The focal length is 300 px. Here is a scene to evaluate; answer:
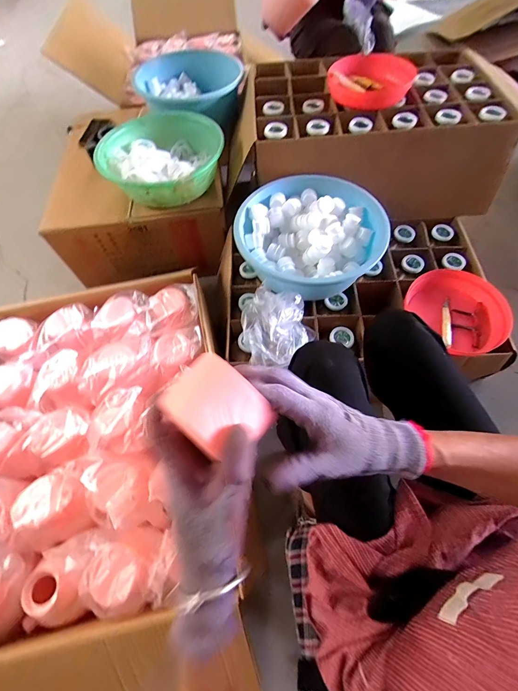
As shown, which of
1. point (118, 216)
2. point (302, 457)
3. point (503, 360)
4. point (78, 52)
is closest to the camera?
point (302, 457)

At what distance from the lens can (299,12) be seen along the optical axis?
1.07 m

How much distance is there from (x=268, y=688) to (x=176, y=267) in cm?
111.3

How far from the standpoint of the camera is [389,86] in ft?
3.79

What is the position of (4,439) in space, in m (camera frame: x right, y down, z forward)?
(-0.507, 0.187, 0.606)

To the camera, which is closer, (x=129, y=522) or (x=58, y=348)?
(x=129, y=522)

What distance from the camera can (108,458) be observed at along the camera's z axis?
0.56 metres

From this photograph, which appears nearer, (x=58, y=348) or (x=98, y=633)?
(x=98, y=633)

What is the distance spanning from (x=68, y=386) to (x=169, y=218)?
0.53m

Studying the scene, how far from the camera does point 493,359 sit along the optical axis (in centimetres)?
74.1

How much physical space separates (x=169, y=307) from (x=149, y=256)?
0.36 metres

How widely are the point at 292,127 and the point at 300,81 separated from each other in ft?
1.99

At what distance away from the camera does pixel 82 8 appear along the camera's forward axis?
137.6 centimetres

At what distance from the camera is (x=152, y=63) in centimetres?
107.5

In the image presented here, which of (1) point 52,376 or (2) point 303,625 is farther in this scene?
(1) point 52,376

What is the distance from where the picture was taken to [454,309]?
815mm

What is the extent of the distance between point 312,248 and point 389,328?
1.170 feet

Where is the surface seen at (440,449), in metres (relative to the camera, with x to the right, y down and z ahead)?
(0.170, 0.097, 0.284)

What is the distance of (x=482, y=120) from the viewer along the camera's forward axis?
1.36 m

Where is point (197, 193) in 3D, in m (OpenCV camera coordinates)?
(-0.176, -0.437, 0.869)

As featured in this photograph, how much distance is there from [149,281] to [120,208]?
323 mm

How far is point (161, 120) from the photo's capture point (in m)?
1.00

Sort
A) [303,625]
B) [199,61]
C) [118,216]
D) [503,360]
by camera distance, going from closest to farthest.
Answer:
1. [303,625]
2. [503,360]
3. [118,216]
4. [199,61]
